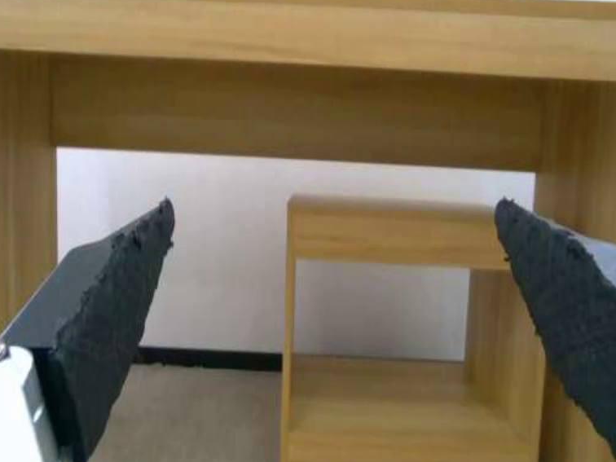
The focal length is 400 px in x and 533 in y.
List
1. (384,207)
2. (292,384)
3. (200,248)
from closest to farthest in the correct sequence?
(384,207)
(292,384)
(200,248)

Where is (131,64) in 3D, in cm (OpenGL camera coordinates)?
(-44.8, 31.8, -99.2)

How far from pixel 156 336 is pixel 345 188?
74.1cm

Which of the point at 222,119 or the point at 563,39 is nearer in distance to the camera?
the point at 563,39

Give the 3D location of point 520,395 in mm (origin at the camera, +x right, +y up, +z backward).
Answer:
(470, -273, -885)

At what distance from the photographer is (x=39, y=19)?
658 millimetres

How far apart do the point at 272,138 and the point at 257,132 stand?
42 mm

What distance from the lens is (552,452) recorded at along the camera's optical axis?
2.930ft

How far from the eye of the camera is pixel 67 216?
4.346 ft

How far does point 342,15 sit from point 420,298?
2.862 feet

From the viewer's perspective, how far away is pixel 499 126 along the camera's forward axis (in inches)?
39.09

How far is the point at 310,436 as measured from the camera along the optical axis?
34.45 inches

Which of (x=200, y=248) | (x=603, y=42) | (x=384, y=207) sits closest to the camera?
(x=603, y=42)

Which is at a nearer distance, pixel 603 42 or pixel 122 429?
pixel 603 42

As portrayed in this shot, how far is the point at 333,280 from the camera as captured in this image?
1331mm

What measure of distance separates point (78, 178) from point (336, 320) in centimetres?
93.4

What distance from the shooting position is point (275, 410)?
1.150 metres

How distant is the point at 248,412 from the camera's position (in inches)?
44.32

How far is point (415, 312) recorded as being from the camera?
1.339 m

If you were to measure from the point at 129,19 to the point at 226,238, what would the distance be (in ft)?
2.401

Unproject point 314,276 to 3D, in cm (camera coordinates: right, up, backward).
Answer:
(2.3, -11.2, -133.0)

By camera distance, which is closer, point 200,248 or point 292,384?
point 292,384

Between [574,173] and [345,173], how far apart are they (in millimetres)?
642
